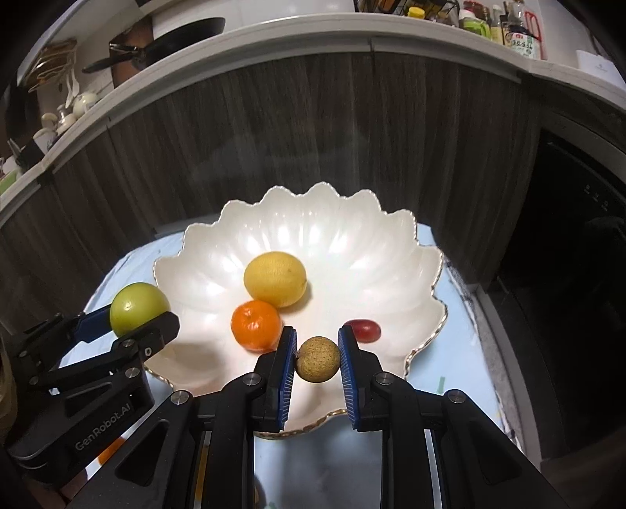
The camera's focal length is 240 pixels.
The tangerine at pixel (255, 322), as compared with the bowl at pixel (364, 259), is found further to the left in the image.
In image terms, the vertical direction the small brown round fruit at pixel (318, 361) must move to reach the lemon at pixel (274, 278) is up.
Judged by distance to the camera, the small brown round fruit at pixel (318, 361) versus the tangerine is closer.
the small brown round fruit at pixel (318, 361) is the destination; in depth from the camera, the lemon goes closer
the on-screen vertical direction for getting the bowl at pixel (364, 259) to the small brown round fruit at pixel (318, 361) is down
